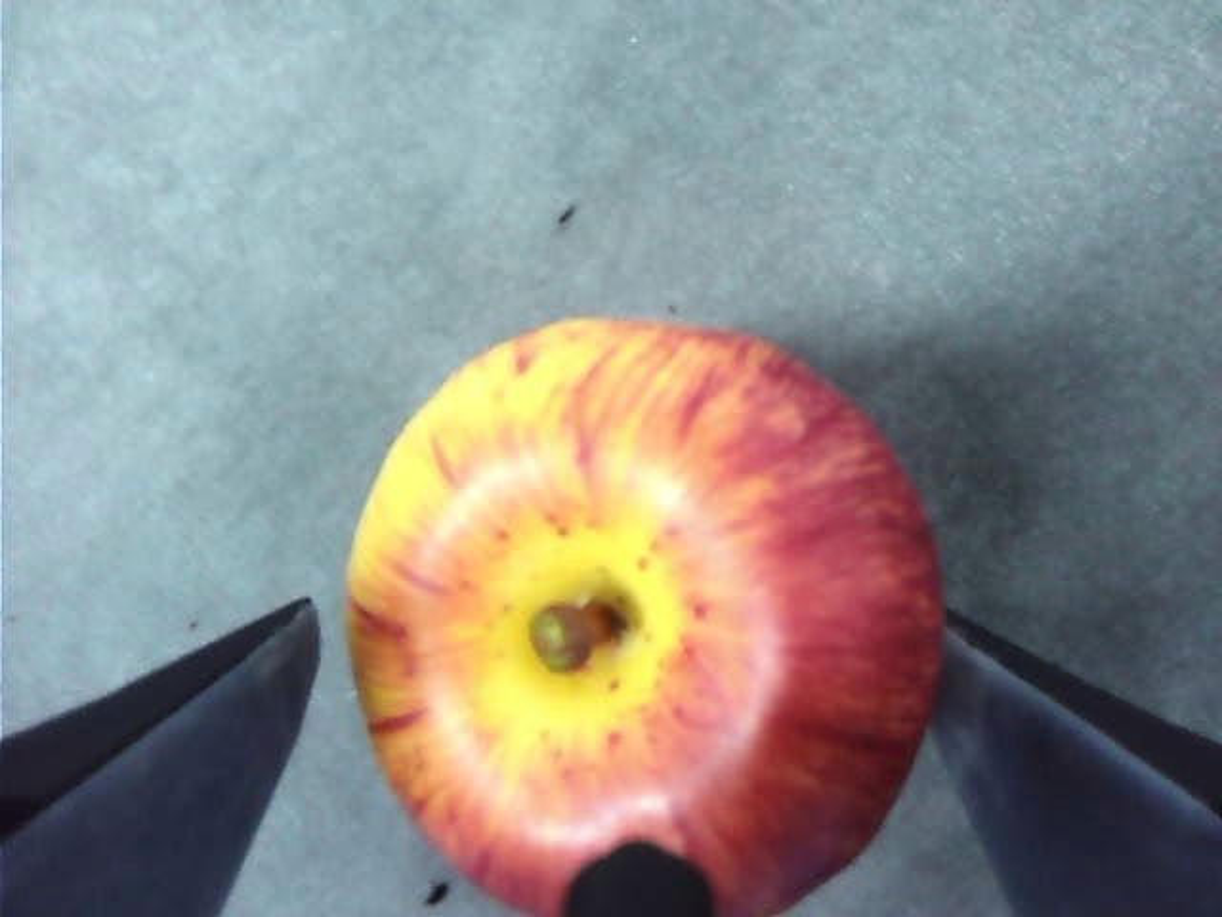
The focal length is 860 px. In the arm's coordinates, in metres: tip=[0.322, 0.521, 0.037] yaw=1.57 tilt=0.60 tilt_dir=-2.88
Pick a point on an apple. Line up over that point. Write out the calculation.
Apple: pixel (638, 612)
Spot straight below the gripper: (625, 622)
Gap right in the picture ~ 0.008 m
Gap up in the picture ~ 0.001 m
Picture right, in the arm's axes = (cos(yaw), sin(yaw)) = (cos(1.57), sin(1.57)) = (0.001, 1.000)
Picture up, in the arm's axes = (-sin(yaw), cos(yaw)) = (-1.000, 0.001)
Move = gap right * picture right + gap up * picture up = 0.008 * (0.001, 1.000) + 0.001 * (-1.000, 0.001) = (-0.001, 0.008) m
Goal = tip + move = (0.322, 0.521) + (-0.001, 0.008) = (0.321, 0.529) m
Distance to move = sqrt((-0.001)**2 + 0.008**2) = 0.008 m
Lined up before moving (within 0.02 m)? 0.008 < 0.02, so yes
